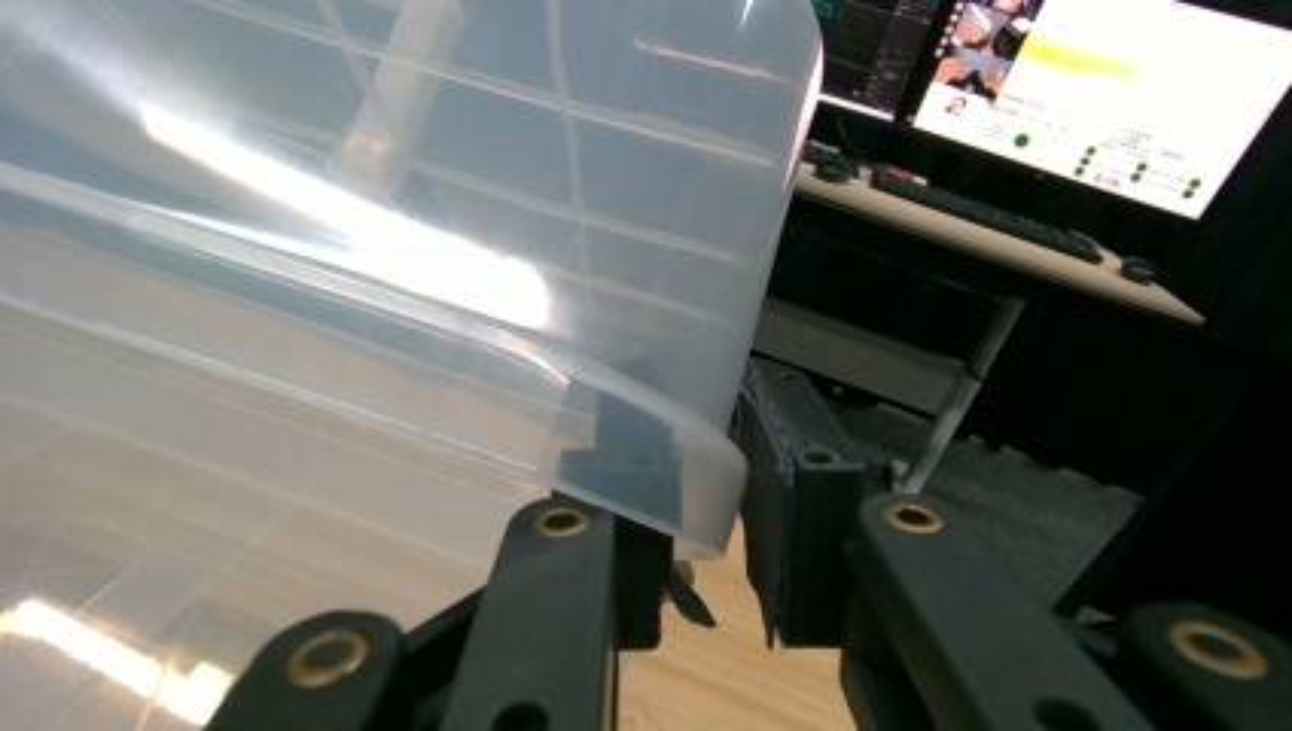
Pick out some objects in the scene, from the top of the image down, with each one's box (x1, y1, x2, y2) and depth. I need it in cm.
1. computer monitor: [899, 0, 1292, 219]; 126.4 cm
2. computer monitor: [811, 0, 939, 122]; 137.4 cm
3. black computer mouse: [814, 155, 856, 183]; 123.8 cm
4. black keyboard: [871, 164, 1103, 262]; 125.8 cm
5. wooden desk: [756, 164, 1204, 493]; 159.4 cm
6. black computer mouse: [1118, 256, 1158, 283]; 115.5 cm
7. wooden desk: [619, 530, 856, 731]; 32.7 cm

